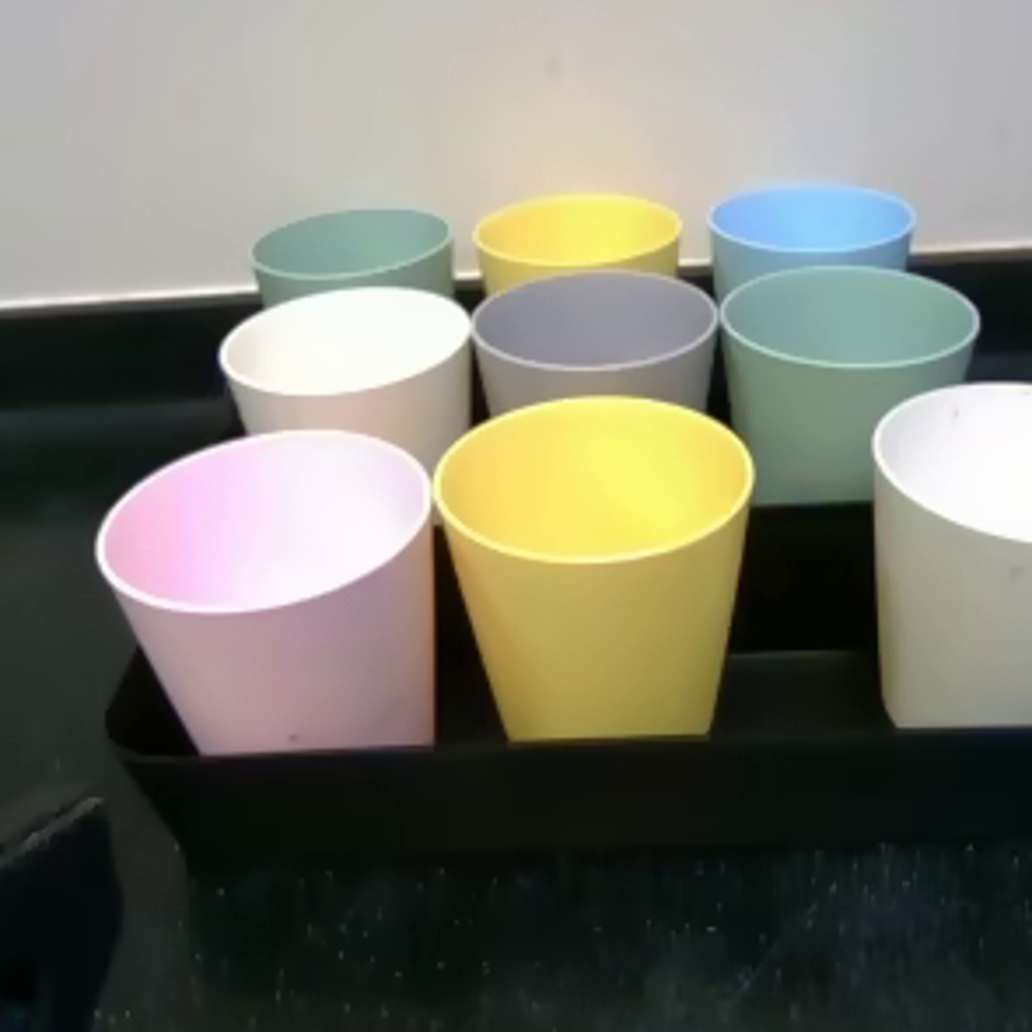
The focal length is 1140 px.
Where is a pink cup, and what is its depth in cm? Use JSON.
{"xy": [264, 543], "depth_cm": 29.2}
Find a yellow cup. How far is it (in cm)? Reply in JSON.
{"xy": [592, 488], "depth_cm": 30.8}
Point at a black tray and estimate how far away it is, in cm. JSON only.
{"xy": [809, 774], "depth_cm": 27.3}
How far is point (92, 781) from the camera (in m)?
0.32
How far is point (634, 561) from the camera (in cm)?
24.5
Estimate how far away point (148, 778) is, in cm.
27.0
